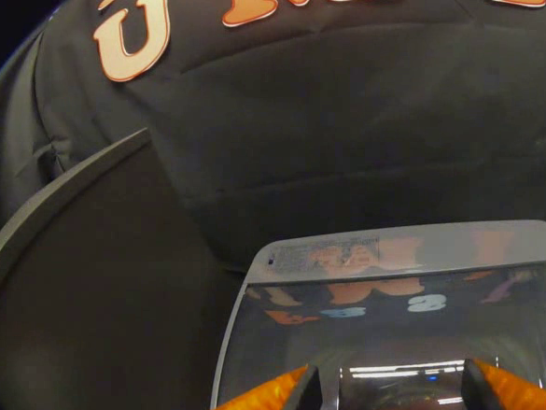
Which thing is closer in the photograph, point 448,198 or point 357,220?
point 448,198

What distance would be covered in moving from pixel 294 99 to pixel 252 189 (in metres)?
0.281

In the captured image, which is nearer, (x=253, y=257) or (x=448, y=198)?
(x=448, y=198)

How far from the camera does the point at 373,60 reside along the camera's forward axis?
53.3 cm

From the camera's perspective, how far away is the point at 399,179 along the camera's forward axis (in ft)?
2.190

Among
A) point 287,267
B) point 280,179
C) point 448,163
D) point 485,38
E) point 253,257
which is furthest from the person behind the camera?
point 253,257

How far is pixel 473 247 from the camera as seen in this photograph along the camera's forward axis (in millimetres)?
254

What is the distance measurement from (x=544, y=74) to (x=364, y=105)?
438 mm

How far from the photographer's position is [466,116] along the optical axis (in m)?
0.537

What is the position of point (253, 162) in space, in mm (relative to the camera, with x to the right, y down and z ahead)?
(-53, -120, 739)

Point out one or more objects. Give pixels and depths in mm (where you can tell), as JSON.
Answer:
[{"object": "large dark curved panel", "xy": [81, 305]}, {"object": "top-loading washing machine", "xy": [427, 247], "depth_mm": 276}, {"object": "black cloth wall", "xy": [437, 126], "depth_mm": 571}]

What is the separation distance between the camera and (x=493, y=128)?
1.741ft

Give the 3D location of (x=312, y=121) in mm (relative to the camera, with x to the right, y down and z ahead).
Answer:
(74, -211, 645)

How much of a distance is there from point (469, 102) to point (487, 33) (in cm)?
20.3

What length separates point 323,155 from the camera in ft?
2.240

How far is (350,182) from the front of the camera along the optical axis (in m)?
0.704

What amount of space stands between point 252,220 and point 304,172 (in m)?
0.230

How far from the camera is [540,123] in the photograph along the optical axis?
18.78 inches
